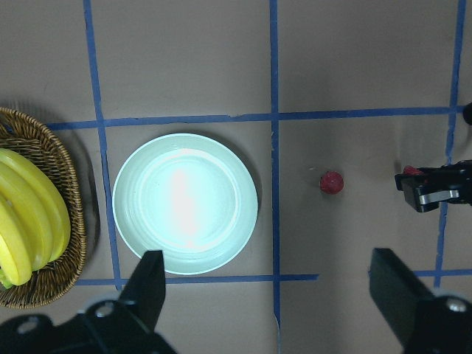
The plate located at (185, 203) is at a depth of 48 cm.
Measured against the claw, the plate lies left.
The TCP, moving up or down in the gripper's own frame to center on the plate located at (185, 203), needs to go 7 cm down.
